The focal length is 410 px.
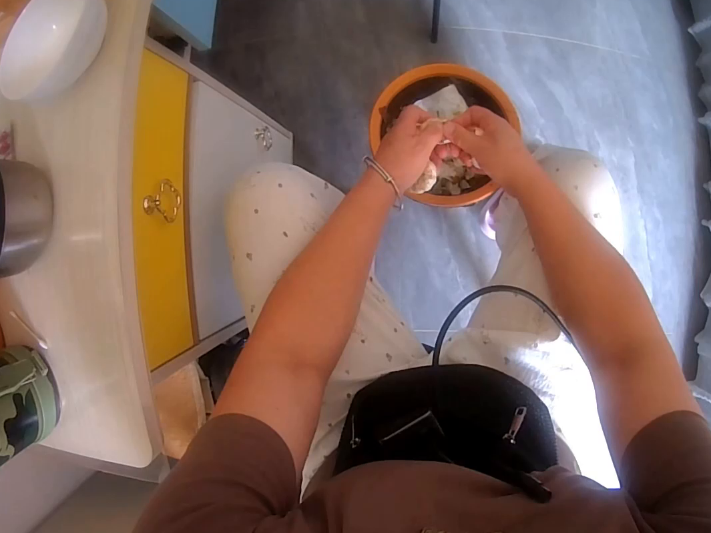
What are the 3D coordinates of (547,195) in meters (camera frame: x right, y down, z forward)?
(0.197, -0.080, 0.391)

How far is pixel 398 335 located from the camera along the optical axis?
482 millimetres

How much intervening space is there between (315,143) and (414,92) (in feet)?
1.120

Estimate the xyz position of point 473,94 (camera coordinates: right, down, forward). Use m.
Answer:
(0.216, -0.336, 0.716)

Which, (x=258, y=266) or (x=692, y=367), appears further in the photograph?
(x=692, y=367)

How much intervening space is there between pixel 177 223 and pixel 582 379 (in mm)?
498

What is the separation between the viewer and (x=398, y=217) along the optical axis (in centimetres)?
101.9

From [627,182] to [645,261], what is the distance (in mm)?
217

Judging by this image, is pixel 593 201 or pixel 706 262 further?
pixel 706 262

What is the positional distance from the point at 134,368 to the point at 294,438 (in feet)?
0.477

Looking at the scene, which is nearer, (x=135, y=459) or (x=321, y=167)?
(x=135, y=459)

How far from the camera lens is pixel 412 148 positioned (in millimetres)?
433

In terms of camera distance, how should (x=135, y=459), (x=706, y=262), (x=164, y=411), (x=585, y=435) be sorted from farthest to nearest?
1. (x=706, y=262)
2. (x=164, y=411)
3. (x=585, y=435)
4. (x=135, y=459)

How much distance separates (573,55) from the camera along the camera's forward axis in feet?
2.916

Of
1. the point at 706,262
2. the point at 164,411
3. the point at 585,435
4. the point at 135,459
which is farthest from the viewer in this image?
the point at 706,262

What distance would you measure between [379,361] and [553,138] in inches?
31.16

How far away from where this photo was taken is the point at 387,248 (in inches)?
40.81

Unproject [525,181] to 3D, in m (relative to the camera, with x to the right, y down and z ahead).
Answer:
(0.177, -0.095, 0.406)

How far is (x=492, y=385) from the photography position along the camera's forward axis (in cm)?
39.3

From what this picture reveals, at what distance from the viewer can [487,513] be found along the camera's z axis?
0.682 ft

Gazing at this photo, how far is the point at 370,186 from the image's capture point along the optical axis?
42.6 cm

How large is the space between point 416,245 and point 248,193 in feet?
1.991

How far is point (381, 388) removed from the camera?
15.93 inches
